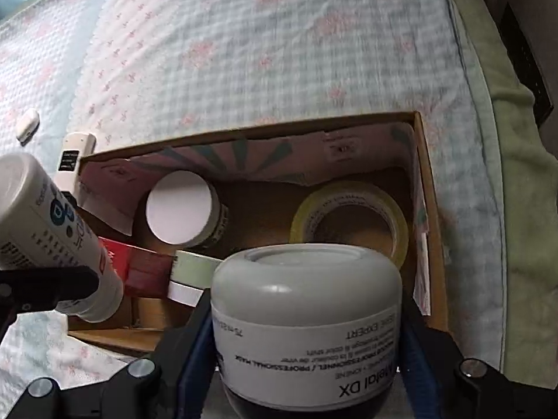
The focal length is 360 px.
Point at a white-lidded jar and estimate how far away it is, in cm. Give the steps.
Position in the image: (181, 208)
Edges: (169, 245), (203, 178)
Apparent span = √((203 - 169)² + (245 - 178)²) = 75 px
True span ≈ 6.7 cm
Depth = focal length · true span / apparent span = 360 · 6.7 / 75 = 32.2 cm
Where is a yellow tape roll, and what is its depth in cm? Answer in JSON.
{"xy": [350, 223], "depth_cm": 32.7}
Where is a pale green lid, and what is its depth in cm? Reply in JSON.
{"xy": [193, 267], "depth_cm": 28.3}
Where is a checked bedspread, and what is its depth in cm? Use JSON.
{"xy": [245, 30], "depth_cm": 41.0}
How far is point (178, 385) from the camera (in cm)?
7.3
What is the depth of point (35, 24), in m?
0.561
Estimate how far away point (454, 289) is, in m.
0.292
